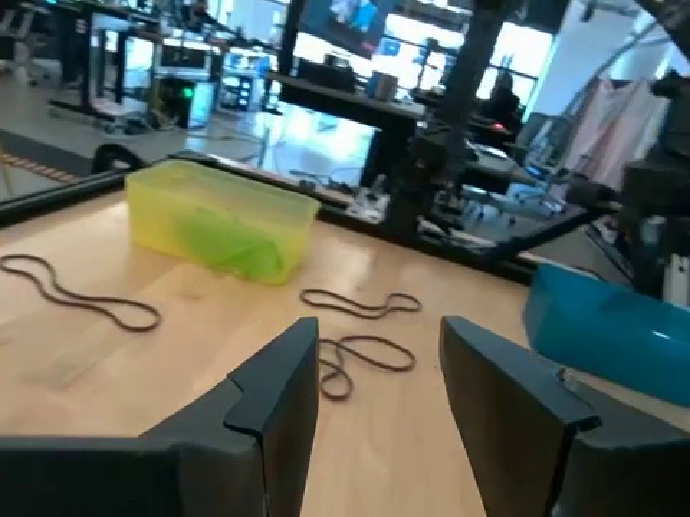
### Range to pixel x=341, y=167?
Around 371.1cm.

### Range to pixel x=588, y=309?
Around 56.2cm.

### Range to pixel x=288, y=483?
Around 7.7cm.

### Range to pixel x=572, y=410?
Around 6.4cm.

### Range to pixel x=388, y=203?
Around 68.5cm.

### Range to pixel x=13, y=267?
Around 38.0cm.

